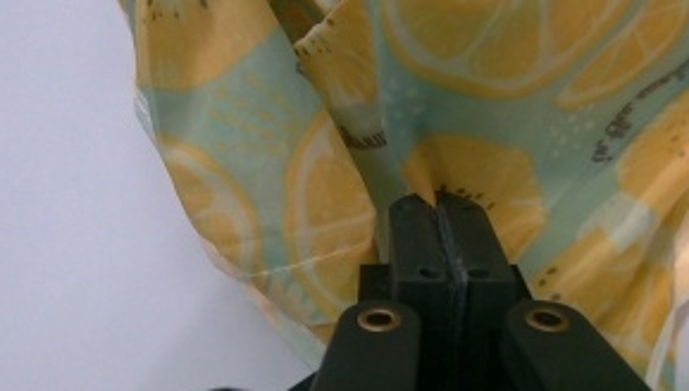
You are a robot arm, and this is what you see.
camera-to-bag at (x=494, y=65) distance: 95 mm
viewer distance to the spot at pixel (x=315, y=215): 98 mm
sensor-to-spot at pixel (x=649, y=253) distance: 91 mm
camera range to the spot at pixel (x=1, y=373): 168 mm
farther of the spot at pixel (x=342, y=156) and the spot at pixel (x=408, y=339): the spot at pixel (x=342, y=156)
